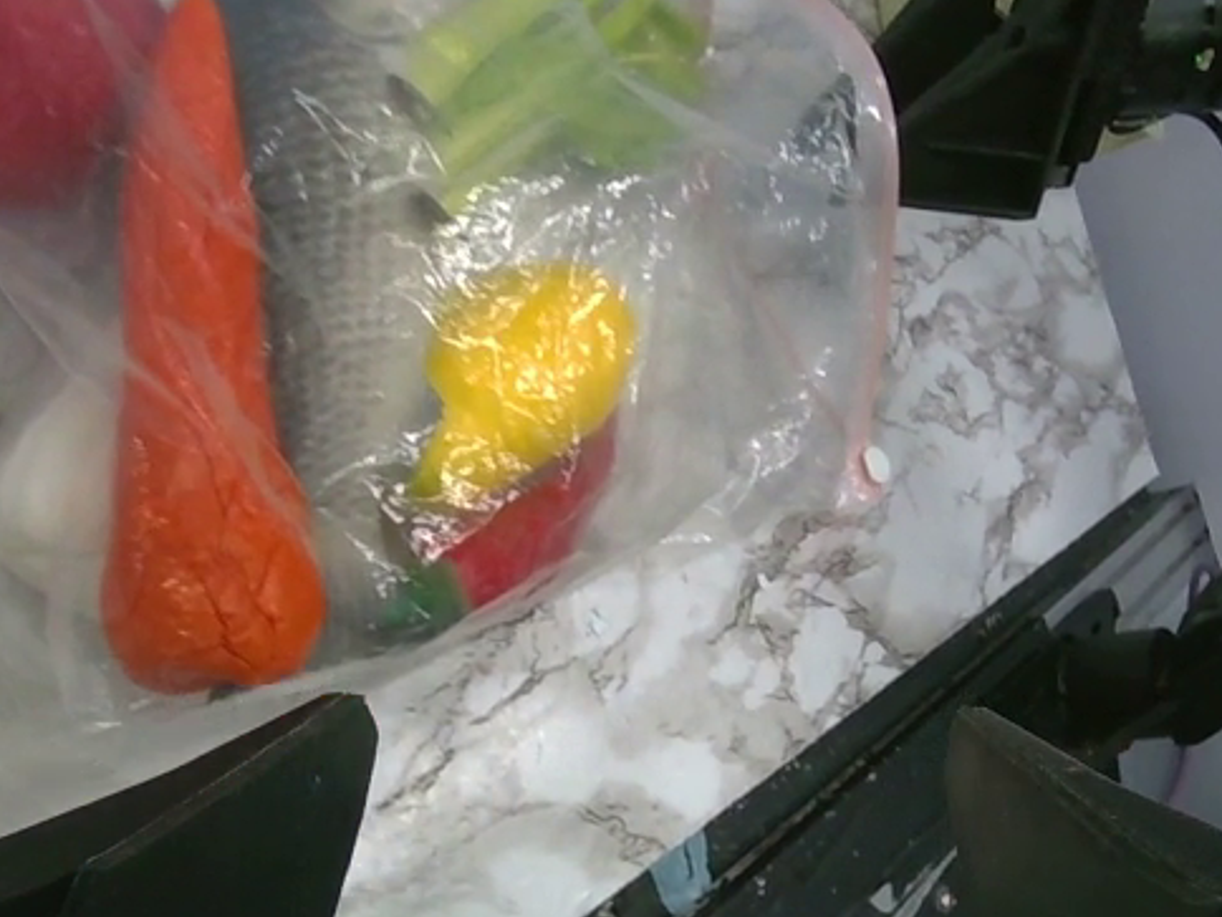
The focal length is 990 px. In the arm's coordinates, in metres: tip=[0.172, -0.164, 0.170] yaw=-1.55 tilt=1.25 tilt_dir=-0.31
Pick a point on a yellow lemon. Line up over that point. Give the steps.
Yellow lemon: pixel (528, 359)
Spot straight below the gripper: (243, 780)
Error right in the picture: about 0.042 m
Error up in the picture: about 0.113 m
Picture right, in the arm's axes = (cos(yaw), sin(yaw)) = (cos(-1.55), sin(-1.55)) = (0.021, -1.000)
Picture up, in the arm's axes = (-sin(yaw), cos(yaw)) = (1.000, 0.021)
Move = error right * picture right + error up * picture up = 0.042 * (0.021, -1.000) + 0.113 * (1.000, 0.021) = (0.114, -0.040) m
Target = tip + move = (0.172, -0.164) + (0.114, -0.040) = (0.286, -0.204) m
Length of the move = sqrt(0.114^2 + (-0.040)^2) = 0.121 m
Lined up already (within 0.02 m)? 0.121 >= 0.02, so no
